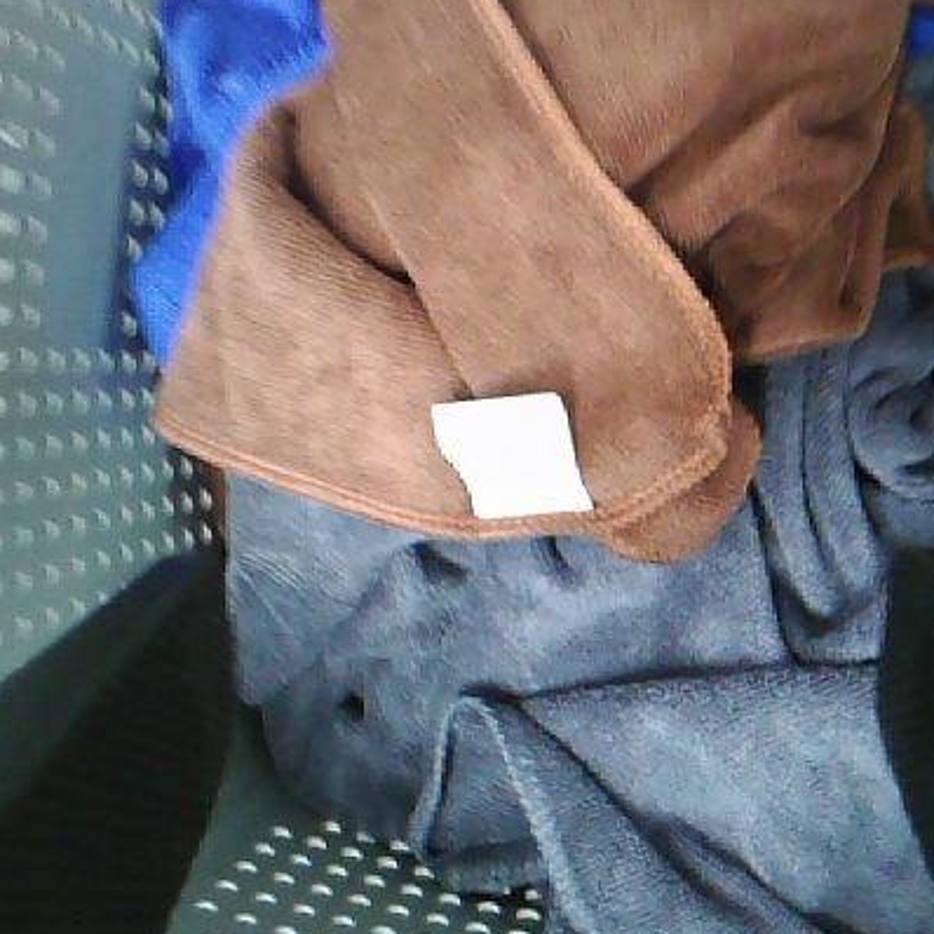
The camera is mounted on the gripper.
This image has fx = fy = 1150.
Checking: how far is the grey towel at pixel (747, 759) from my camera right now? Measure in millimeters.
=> I'd say 256mm.
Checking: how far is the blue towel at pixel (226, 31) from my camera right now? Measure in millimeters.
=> I'd say 317mm.
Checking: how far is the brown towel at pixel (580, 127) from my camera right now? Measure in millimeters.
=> I'd say 239mm.
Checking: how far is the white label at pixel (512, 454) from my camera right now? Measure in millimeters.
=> I'd say 245mm.
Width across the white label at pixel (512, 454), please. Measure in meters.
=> 0.027m wide.
